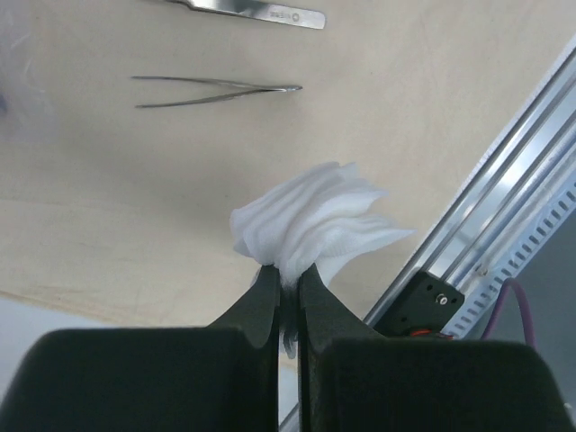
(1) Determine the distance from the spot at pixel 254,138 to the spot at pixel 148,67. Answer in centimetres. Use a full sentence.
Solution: The distance from the spot at pixel 254,138 to the spot at pixel 148,67 is 7.5 centimetres.
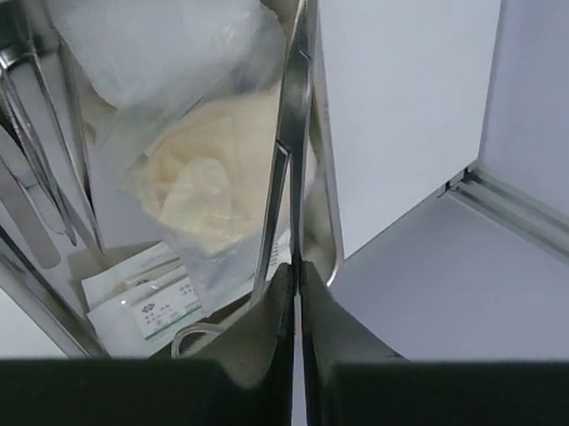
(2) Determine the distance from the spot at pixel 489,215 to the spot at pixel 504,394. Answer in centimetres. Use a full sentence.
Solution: The distance from the spot at pixel 489,215 to the spot at pixel 504,394 is 48.8 centimetres.
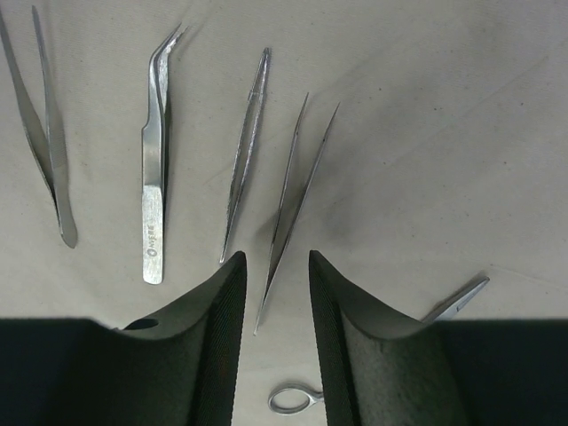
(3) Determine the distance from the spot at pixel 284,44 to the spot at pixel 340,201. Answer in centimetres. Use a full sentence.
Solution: The distance from the spot at pixel 284,44 to the spot at pixel 340,201 is 6.4 centimetres.
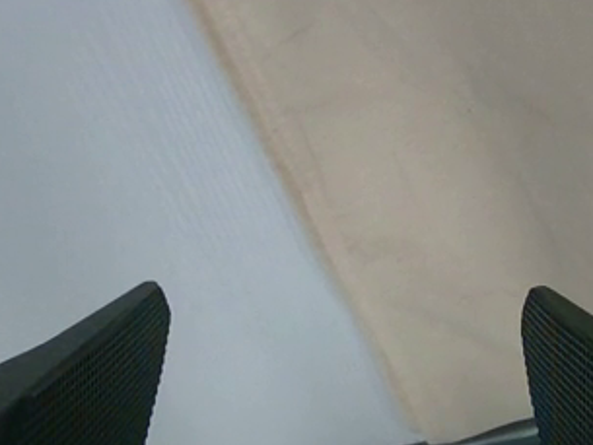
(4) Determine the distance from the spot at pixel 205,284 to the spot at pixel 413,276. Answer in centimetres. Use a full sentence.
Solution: The distance from the spot at pixel 205,284 to the spot at pixel 413,276 is 9.1 centimetres.
